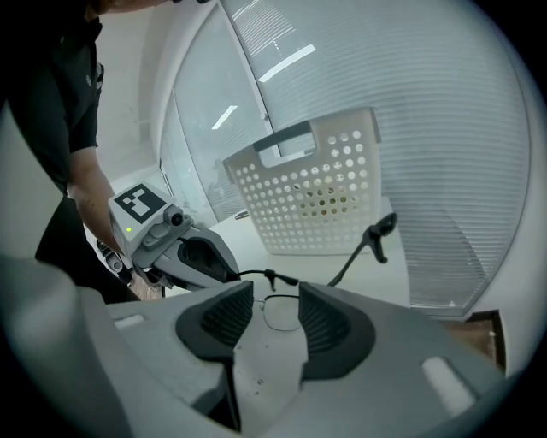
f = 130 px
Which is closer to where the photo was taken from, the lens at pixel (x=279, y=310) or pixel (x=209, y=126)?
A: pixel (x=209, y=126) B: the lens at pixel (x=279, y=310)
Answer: B
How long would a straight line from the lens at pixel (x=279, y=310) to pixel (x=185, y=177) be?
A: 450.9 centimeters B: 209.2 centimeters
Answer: B
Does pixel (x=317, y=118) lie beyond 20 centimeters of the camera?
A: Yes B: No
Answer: B
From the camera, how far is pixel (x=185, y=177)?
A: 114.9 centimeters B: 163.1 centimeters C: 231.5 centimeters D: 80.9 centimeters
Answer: B
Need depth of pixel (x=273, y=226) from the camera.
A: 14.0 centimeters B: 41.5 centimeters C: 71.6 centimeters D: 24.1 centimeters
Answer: D
